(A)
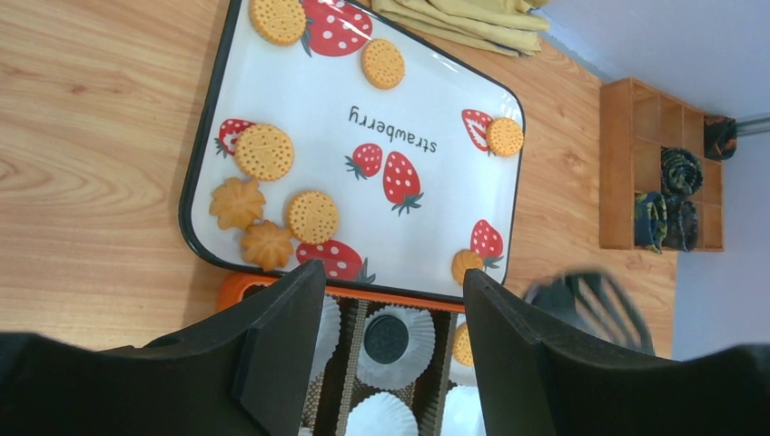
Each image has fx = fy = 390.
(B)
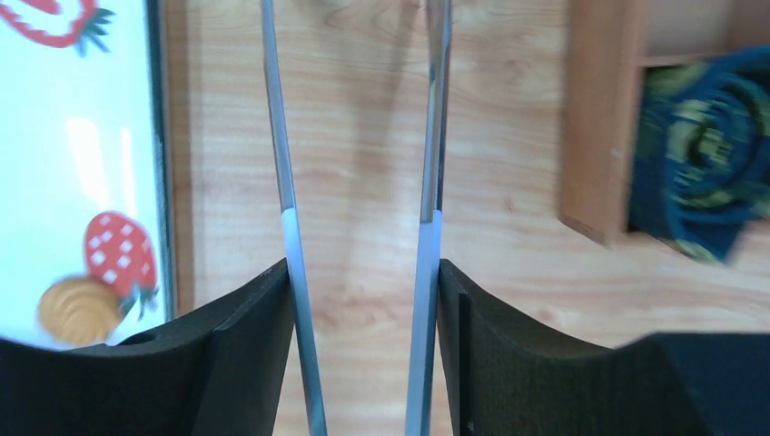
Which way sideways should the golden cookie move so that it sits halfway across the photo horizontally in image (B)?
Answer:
Right
